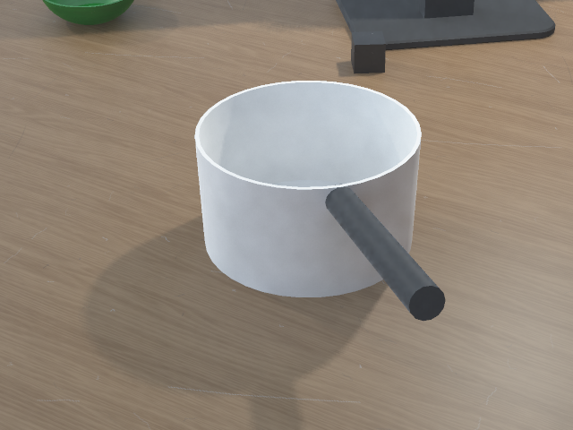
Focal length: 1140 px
Give me the depth of the pot near (304,220). Tell me briefly.
Answer:
Looks like 0.798 m.
Depth to the surface at (23,233), please. Tell me briefly.
Answer:
Somewhere near 0.914 m.
Estimate how far from the lens the cube near (368,52) is. Tell me briefly.
Answer:
1.140 m, roughly.
From this vantage point, how far off is the surface at (256,364)? Tell me briefly.
Answer:
About 0.774 m from the camera.
Which of the surface at (337,189) and the surface at (59,162) is at the greater distance from the camera? Tell me briefly.
Answer:
The surface at (59,162) is farther.
